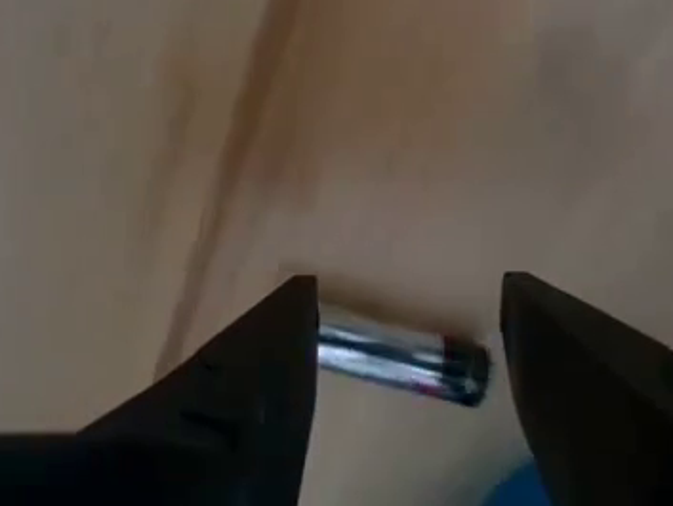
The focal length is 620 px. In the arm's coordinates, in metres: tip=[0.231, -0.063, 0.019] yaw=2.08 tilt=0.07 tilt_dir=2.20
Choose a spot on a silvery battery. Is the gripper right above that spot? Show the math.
Silvery battery: pixel (401, 363)
Spot straight below the gripper: (394, 242)
Gap right in the image ≈ 0.001 m
Gap up in the image ≈ -0.028 m
Image right, in the arm's axes = (cos(yaw), sin(yaw)) = (cos(2.08), sin(2.08)) = (-0.487, 0.873)
Image up, in the arm's axes = (-sin(yaw), cos(yaw)) = (-0.873, -0.487)
Move = gap right × image right + gap up × image up = 0.001 × (-0.487, 0.873) + (-0.028) × (-0.873, -0.487) = (0.024, 0.015) m
Goal = tip + move = (0.231, -0.063) + (0.024, 0.015) = (0.255, -0.048) m
Distance to move = √(0.024² + 0.015²) = 0.028 m
Lined up (within 0.02 m)? 0.028 ≥ 0.02, so no
